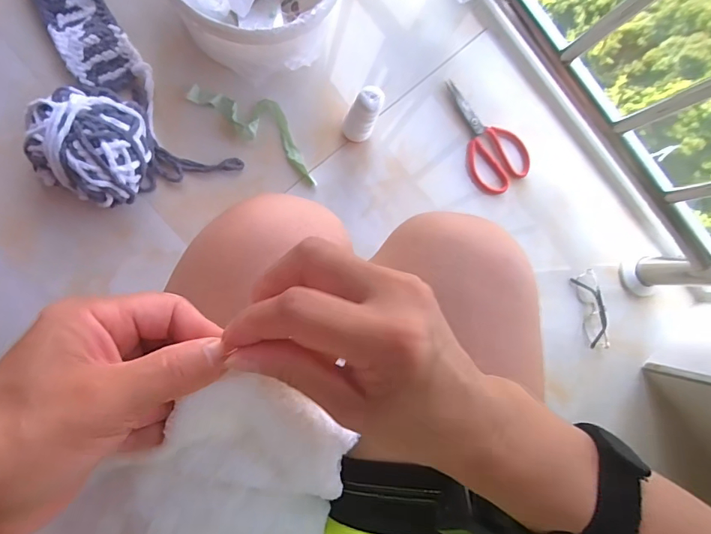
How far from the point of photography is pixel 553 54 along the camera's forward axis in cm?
58.7

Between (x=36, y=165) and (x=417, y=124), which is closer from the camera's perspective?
(x=36, y=165)

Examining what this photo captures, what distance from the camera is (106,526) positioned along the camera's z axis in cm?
23.8

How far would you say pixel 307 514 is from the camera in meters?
0.269

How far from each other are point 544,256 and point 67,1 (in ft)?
2.607

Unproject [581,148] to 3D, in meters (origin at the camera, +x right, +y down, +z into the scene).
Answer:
(0.378, -0.199, 0.747)

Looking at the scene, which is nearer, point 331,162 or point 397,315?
point 397,315

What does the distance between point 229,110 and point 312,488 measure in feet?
1.782

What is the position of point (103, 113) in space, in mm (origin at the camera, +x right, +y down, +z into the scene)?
(-305, -186, 543)

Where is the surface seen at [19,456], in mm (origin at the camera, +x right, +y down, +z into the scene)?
(-110, 62, 146)

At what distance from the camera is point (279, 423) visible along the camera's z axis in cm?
22.1

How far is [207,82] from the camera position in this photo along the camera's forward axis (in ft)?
2.081

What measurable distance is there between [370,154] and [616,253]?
44.8cm

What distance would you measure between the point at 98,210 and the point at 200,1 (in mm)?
311

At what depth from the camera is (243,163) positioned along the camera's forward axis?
642 mm

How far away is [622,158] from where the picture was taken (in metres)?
0.605

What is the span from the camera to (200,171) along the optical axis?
0.630 meters

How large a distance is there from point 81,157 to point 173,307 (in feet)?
1.463

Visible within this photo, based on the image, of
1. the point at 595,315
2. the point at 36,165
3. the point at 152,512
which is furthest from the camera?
the point at 595,315

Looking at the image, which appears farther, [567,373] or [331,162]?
[567,373]

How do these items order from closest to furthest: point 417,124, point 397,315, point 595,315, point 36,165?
point 397,315 → point 36,165 → point 595,315 → point 417,124

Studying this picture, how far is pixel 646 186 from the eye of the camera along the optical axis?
0.604m

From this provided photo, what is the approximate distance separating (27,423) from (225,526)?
13.0 centimetres
